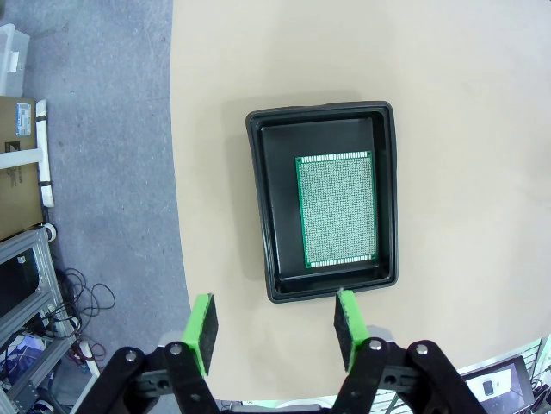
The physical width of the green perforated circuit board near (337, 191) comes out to 8.0 cm.
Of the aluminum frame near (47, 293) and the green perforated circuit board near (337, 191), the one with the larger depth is the aluminum frame.
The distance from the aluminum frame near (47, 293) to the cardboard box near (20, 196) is 44.7 cm.
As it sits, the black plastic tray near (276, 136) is 3.2 cm tall.
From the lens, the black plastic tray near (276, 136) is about 29.8 cm away.
